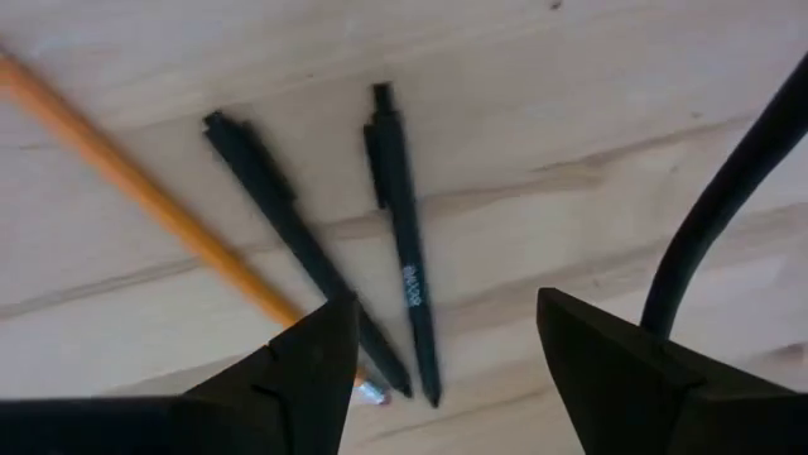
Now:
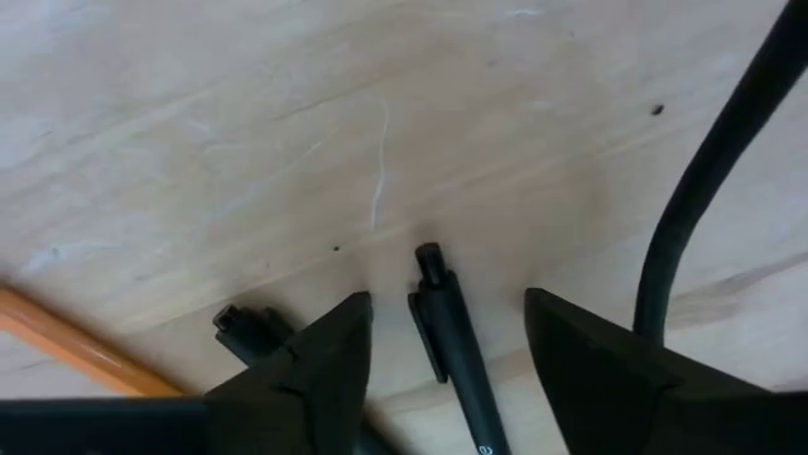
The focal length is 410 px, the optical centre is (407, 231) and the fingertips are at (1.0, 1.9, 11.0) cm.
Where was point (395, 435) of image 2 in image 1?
[336, 260]
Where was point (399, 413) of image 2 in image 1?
[340, 240]
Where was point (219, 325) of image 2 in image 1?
[205, 124]
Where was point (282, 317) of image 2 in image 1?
[256, 131]
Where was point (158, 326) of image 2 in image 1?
[147, 125]
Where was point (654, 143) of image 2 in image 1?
[553, 31]
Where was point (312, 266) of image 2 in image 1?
[286, 90]
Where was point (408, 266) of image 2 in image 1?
[365, 99]
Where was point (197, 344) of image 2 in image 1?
[182, 143]
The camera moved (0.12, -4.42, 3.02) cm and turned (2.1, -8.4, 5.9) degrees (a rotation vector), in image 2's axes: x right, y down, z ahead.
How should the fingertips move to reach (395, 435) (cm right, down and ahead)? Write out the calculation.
Same point in image 1: (336, 260)
Lens distortion: small
Without the rotation = (336, 260) rotated by (-2.1, 8.4, -5.9) degrees = (401, 279)
Shift in y = 279 − 435 = -156 px
Pixels from centre = 279 − 231 = 48 px
Depth = (focal length × move down − pixels from centre × move ahead) / shift = (410 × (-4.42) − 48 × 3.02) / (-156) = (-1812.2 − 144.96) / (-156) = -1957.16 / (-156) = 12.5 cm
Right of the camera = (x − centre x) × depth / focal length = (395 − 407) × 12.5 / 410 = -0.4 cm
Down from the camera = (y − centre y) × depth / focal length = (435 − 231) × 12.5 / 410 = 6.2 cm
Offset = (right, down, depth) − fingertips = (-0.4, 6.2, 12.5) − (1.0, 1.9, 11.0) = (-1.4, 4.3, 1.5) cm
Would closing now pinch that exact spot? no
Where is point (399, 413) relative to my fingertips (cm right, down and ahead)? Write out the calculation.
Same point in image 1: (340, 240)
Lens distortion: small
Without the rotation = (340, 240) rotated by (-2.1, 8.4, -5.9) degrees = (403, 259)
Shift in y = 259 − 413 = -154 px
Pixels from centre = 259 − 231 = 28 px
Depth = (focal length × move down − pixels from centre × move ahead) / shift = (410 × (-4.42) − 28 × 3.02) / (-154) = (-1812.2 − 84.56) / (-154) = -1896.76 / (-154) = 12.3 cm
Right of the camera = (x − centre x) × depth / focal length = (399 − 407) × 12.3 / 410 = -0.2 cm
Down from the camera = (y − centre y) × depth / focal length = (413 − 231) × 12.3 / 410 = 5.5 cm
Offset = (right, down, depth) − fingertips = (-0.2, 5.5, 12.3) − (1.0, 1.9, 11.0) = (-1.2, 3.6, 1.3) cm
Would closing now pinch that exact spot? no
